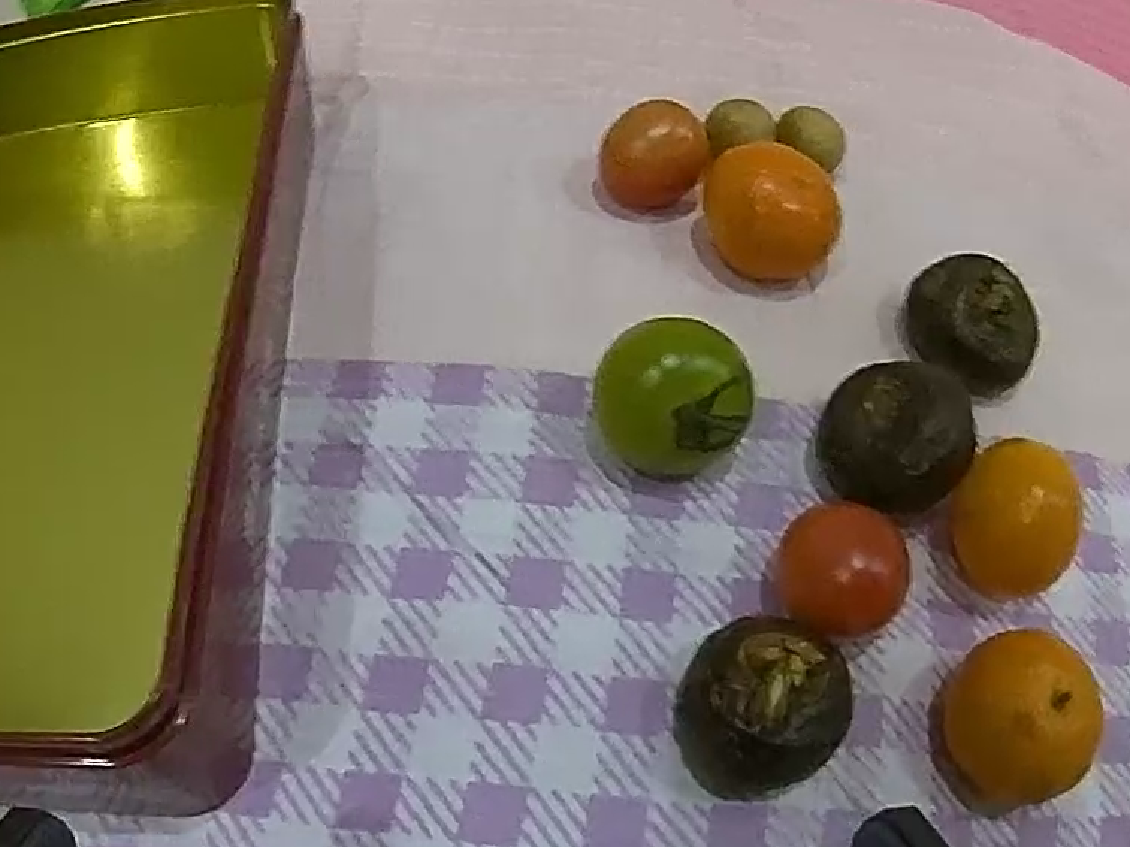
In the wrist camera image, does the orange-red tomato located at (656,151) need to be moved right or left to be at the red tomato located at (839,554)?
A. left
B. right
B
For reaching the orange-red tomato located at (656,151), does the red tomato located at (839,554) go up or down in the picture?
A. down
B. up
B
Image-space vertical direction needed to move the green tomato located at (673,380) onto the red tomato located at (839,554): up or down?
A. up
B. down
B
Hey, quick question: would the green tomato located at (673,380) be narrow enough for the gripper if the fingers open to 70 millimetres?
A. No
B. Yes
B
